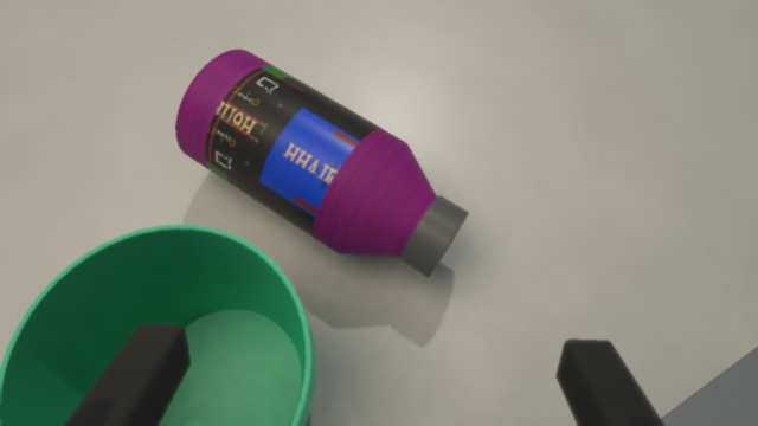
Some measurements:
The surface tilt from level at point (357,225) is 56 degrees.
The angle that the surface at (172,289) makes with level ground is 82 degrees.
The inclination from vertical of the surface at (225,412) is 90 degrees.
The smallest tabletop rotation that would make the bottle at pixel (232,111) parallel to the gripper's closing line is 31 degrees.
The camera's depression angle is 66 degrees.
